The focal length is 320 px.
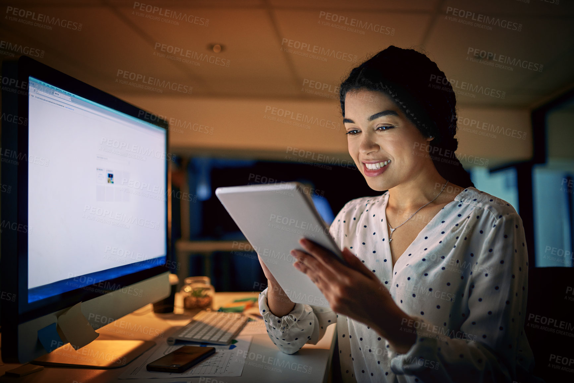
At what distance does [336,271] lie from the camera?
650 millimetres

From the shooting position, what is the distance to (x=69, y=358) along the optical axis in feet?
2.74

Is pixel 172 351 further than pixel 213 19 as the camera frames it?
No

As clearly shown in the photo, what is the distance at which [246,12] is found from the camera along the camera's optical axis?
201cm

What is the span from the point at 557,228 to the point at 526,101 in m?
1.46

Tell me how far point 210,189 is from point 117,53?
1.67 metres

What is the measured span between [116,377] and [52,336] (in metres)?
0.18

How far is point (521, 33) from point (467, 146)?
1.69m

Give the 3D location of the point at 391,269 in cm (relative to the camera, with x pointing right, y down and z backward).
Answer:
(33, 24, -100)

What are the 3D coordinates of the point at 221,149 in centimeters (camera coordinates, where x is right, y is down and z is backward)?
(-77, -50, -376)

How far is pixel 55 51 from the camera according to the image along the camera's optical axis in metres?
2.60

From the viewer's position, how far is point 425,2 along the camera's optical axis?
189cm

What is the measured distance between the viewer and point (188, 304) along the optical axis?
4.48 ft

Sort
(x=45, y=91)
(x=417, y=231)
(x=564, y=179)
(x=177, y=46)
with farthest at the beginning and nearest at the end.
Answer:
(x=564, y=179), (x=177, y=46), (x=417, y=231), (x=45, y=91)

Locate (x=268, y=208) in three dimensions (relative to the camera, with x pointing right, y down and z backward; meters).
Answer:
(-0.04, 0.04, -0.67)

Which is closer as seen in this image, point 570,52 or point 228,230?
point 570,52

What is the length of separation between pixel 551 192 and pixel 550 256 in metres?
0.73

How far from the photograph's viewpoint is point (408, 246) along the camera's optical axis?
1.02m

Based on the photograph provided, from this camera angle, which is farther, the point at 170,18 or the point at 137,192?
the point at 170,18

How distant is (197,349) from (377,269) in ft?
1.95

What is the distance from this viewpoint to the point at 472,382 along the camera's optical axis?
2.30 feet

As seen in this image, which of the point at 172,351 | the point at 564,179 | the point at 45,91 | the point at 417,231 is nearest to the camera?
the point at 45,91

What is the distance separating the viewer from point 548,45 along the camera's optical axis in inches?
93.7
